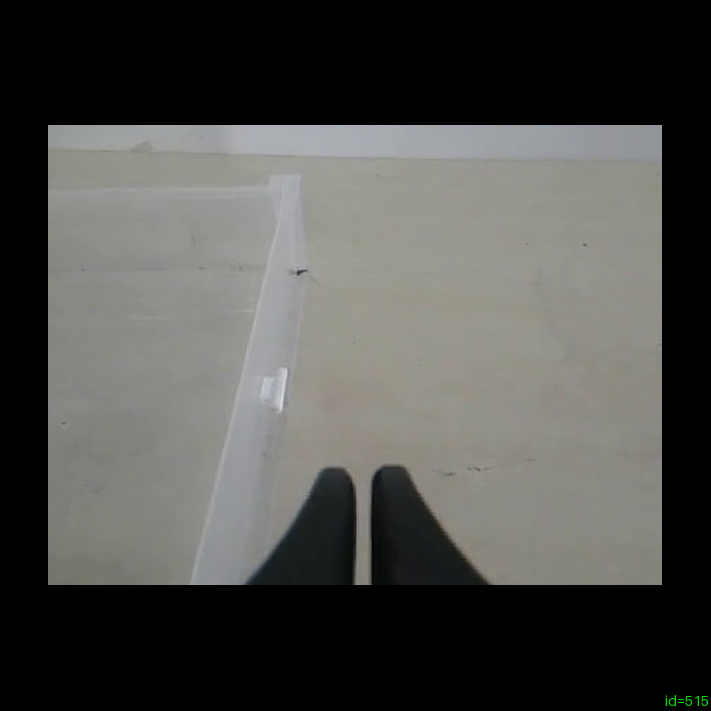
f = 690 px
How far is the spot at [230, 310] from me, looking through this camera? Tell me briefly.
Estimated at 0.445m.
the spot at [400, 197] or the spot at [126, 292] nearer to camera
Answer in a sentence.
The spot at [126, 292] is in front.
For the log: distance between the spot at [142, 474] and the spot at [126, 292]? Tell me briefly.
Around 0.164m.
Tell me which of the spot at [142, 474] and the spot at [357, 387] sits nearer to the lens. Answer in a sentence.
It looks like the spot at [142, 474] is nearer.
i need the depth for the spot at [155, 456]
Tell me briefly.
Approximately 0.346m.
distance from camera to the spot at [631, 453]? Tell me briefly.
0.352m, roughly.
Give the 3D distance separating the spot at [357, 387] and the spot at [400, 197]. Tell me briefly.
Looks like 0.257m.
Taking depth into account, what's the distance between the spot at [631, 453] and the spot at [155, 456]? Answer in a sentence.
It's about 0.238m.
